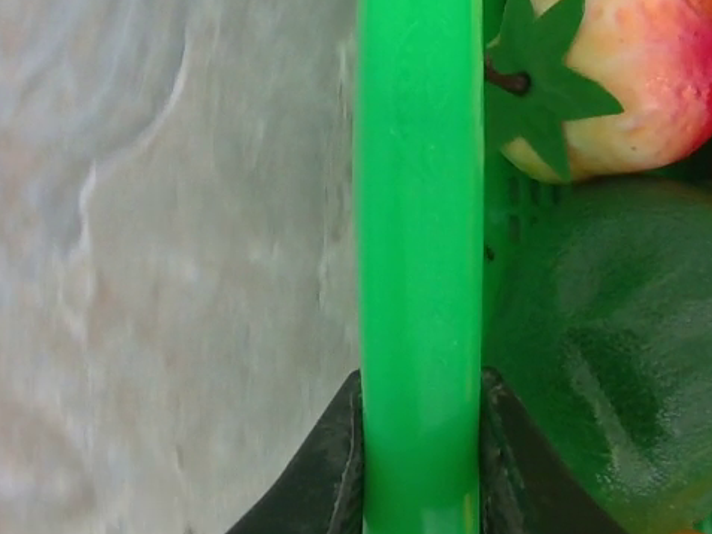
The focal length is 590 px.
Operator: i need the depth for the green tub at [418, 52]
1: 72mm
2: 46mm
3: 113mm
4: 177mm
Robot: 1
Operator: Tell me the horizontal and vertical moves to align the end effector with the green tub at [418, 52].
1: left 1mm, up 56mm
2: left 1mm, down 56mm
Robot: 1
